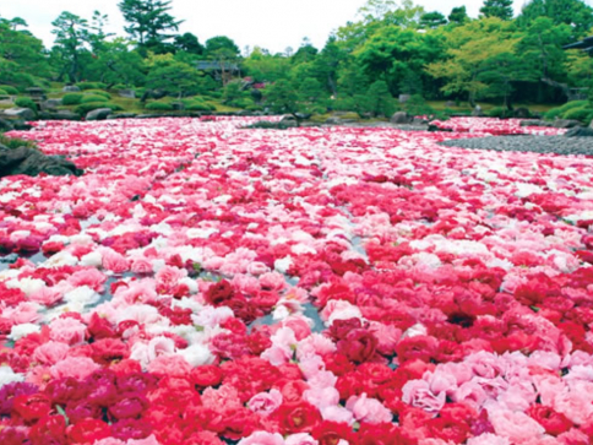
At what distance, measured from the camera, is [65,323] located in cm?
290

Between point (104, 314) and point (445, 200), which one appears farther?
point (445, 200)

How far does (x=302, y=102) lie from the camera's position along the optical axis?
95.4 feet

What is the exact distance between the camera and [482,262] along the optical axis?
14.1ft

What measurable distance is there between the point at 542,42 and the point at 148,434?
1501 inches

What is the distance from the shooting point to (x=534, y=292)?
365 cm

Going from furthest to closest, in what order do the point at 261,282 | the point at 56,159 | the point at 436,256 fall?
the point at 56,159 > the point at 436,256 > the point at 261,282

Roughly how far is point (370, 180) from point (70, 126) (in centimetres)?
1675

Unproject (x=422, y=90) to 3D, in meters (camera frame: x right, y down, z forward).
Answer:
(8.86, -9.46, 36.88)

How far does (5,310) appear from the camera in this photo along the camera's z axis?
123 inches

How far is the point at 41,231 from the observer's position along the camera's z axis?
4.97 m

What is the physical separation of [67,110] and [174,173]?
21.3m

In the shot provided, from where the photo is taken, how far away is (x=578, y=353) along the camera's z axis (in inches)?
113

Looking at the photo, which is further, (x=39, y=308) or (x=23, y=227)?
(x=23, y=227)

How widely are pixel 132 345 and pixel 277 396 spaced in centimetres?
101

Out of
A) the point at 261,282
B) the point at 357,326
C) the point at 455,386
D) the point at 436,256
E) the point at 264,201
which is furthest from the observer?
the point at 264,201

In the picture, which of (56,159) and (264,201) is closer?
(264,201)

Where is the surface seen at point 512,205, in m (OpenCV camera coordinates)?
(2.75, -0.21, 6.64)

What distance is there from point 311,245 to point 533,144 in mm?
12704

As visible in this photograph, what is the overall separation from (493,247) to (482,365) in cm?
236

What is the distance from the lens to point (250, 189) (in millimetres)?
7616

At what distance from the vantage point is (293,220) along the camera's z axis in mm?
5660

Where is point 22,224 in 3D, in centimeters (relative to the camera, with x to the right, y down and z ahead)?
(-305, 3, 516)
